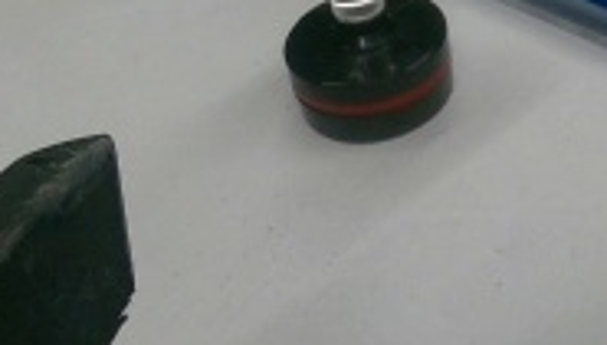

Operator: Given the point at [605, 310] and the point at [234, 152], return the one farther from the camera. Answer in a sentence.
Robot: In this photo, of the point at [605, 310] and the point at [234, 152], the more distant one is the point at [234, 152].
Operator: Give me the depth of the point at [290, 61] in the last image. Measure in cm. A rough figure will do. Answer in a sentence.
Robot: The point at [290, 61] in the last image lies at roughly 23 cm from the camera.
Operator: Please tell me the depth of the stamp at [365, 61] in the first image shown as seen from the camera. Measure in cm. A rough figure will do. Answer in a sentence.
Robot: The stamp at [365, 61] in the first image shown lies at roughly 22 cm from the camera.
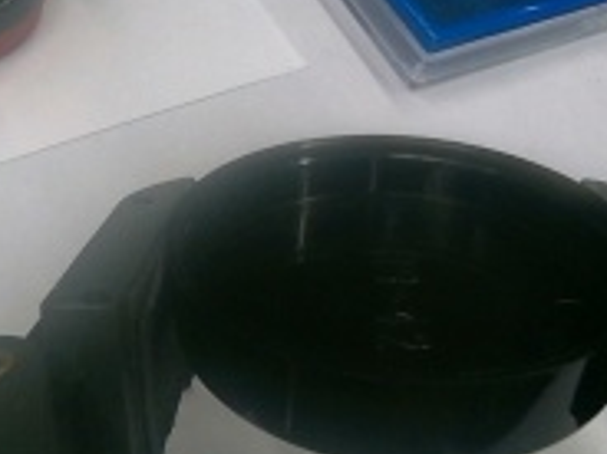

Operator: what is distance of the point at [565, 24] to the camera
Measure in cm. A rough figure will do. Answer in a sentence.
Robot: Along the camera's viewing axis, the point at [565, 24] is 22 cm out.
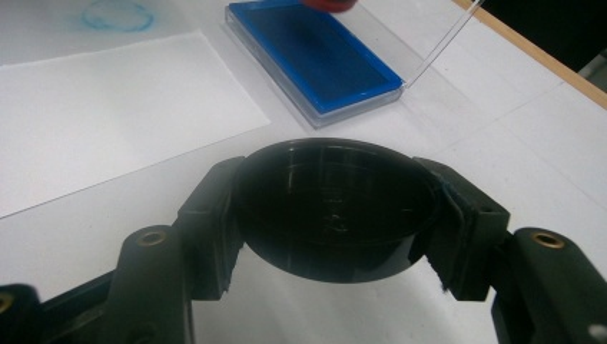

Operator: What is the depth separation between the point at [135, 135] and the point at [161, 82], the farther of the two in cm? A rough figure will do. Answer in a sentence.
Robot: The distance from the camera to the point at [161, 82] exceeds that to the point at [135, 135] by 3 cm.
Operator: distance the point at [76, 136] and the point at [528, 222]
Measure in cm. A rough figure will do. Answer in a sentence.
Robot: The vector from the point at [76, 136] to the point at [528, 222] has a length of 28 cm.
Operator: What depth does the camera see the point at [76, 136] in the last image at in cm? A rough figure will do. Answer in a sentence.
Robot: Seen from the camera, the point at [76, 136] in the last image lies at a depth of 17 cm.
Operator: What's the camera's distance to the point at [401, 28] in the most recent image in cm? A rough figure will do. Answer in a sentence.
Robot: The depth of the point at [401, 28] in the most recent image is 33 cm.
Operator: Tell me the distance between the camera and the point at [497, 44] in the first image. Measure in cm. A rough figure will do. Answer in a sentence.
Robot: The picture puts the point at [497, 44] in the first image at a depth of 24 cm.
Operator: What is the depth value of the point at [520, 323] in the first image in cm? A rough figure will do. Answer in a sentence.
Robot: The range from the camera to the point at [520, 323] in the first image is 17 cm.
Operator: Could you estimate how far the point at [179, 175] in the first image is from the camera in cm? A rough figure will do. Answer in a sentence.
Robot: The point at [179, 175] in the first image sits 24 cm from the camera.
